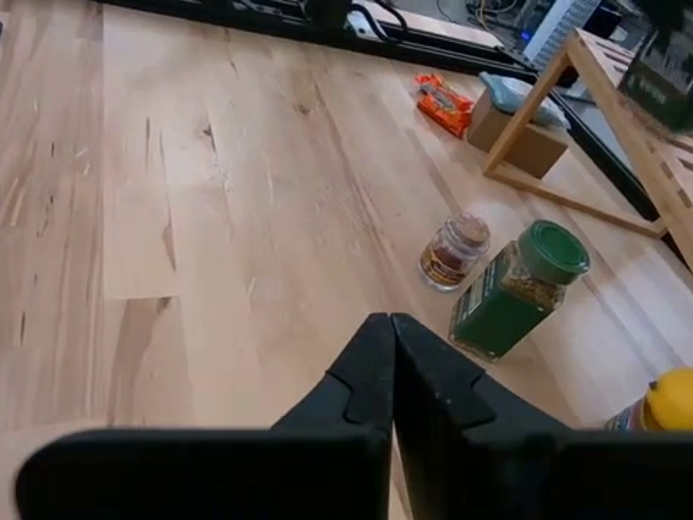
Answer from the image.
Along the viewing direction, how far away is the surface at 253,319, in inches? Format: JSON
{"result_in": 12.2}
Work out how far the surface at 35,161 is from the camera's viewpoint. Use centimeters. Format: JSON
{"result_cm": 33.3}
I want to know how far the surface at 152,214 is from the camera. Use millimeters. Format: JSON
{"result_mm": 338}
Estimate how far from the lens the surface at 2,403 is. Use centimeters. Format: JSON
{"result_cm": 23.0}
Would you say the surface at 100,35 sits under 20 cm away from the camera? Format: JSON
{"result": false}
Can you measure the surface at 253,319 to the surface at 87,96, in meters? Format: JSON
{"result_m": 0.254}
